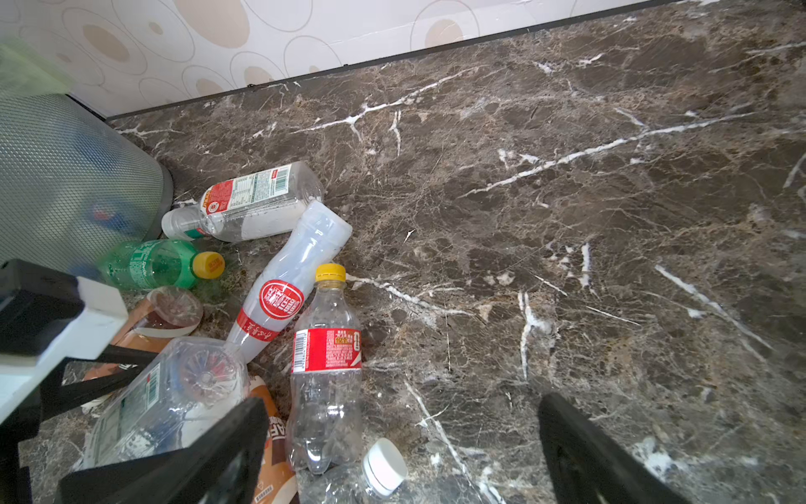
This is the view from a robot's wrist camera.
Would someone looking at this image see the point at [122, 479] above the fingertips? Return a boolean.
False

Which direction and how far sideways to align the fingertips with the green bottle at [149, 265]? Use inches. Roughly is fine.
11 in to the left

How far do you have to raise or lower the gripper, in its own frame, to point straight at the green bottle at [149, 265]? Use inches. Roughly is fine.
3 in down

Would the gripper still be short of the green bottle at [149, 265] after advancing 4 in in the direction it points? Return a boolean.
True

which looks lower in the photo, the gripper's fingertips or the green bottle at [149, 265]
The gripper's fingertips

